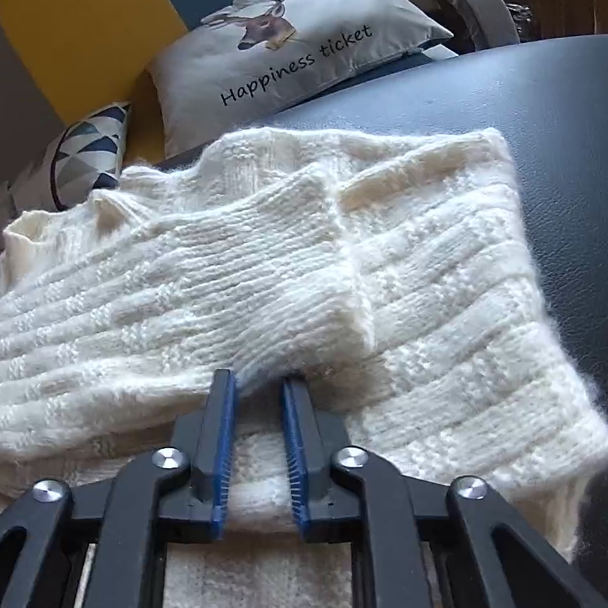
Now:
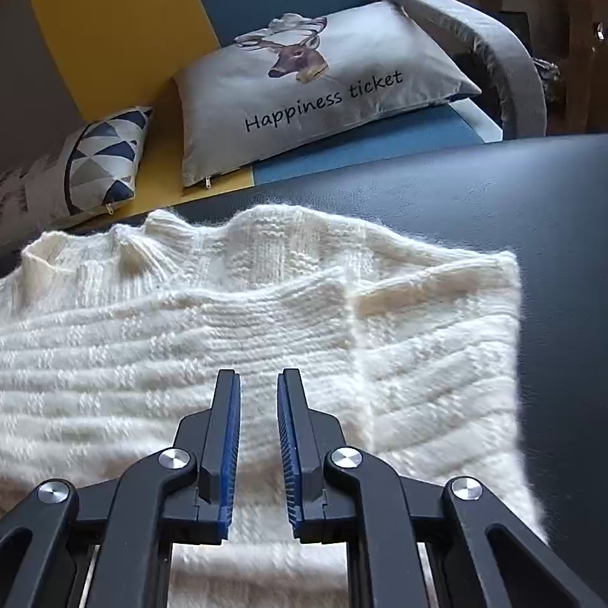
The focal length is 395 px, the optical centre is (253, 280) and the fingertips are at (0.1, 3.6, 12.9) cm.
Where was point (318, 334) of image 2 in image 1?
[300, 232]
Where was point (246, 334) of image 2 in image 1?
[223, 246]
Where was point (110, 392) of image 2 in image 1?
[87, 336]
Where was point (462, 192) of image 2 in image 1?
[437, 96]
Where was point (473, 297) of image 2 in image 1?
[462, 173]
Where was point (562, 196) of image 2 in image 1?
[543, 87]
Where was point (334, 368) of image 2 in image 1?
[320, 262]
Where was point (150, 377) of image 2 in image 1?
[125, 311]
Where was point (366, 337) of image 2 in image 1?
[352, 231]
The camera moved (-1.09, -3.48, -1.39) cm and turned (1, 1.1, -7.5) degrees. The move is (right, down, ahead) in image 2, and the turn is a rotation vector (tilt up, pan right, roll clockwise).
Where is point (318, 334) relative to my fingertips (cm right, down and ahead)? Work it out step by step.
In image 1: (300, 232)
Lens distortion: small
Without the rotation = (300, 232) rotated by (-1, -1.1, 7.5) degrees = (298, 245)
Shift in y = 245 − 334 = -89 px
Pixels from centre = 245 − 280 = -35 px
Depth = (focal length × move down − pixels from centre × move ahead) / shift = (395 × (-3.48) − (-35) × (-1.39)) / (-89) = (-1374.6 − 48.65) / (-89) = -1423.25 / (-89) = 16.0 cm
Right of the camera = (x − centre x) × depth / focal length = (318 − 253) × 16.0 / 395 = 2.6 cm
Down from the camera = (y − centre y) × depth / focal length = (334 − 280) × 16.0 / 395 = 2.2 cm
From the fingertips = (right, down, depth) − fingertips = (2.6, 2.2, 16.0) − (0.1, 3.6, 12.9) = (2.5, -1.4, 3.1) cm
Between the fingers? no
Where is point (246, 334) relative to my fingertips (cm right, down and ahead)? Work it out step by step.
In image 1: (223, 246)
Lens distortion: small
Without the rotation = (223, 246) rotated by (-1, -1.1, 7.5) degrees = (220, 249)
Shift in y = 249 − 334 = -85 px
Pixels from centre = 249 − 280 = -31 px
Depth = (focal length × move down − pixels from centre × move ahead) / shift = (395 × (-3.48) − (-31) × (-1.39)) / (-85) = (-1374.6 − 43.09) / (-85) = -1417.69 / (-85) = 16.7 cm
Right of the camera = (x − centre x) × depth / focal length = (246 − 253) × 16.7 / 395 = -0.3 cm
Down from the camera = (y − centre y) × depth / focal length = (334 − 280) × 16.7 / 395 = 2.3 cm
From the fingertips = (right, down, depth) − fingertips = (-0.3, 2.3, 16.7) − (0.1, 3.6, 12.9) = (-0.4, -1.3, 3.8) cm
Between the fingers? no
